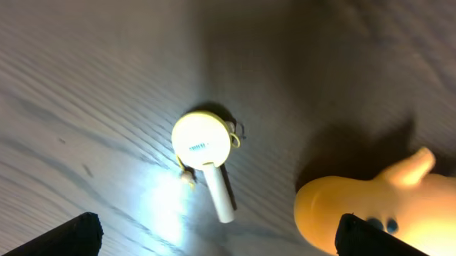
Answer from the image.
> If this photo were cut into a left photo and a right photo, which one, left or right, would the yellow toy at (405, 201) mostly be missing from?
left
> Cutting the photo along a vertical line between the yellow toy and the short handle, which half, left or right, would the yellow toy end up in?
right
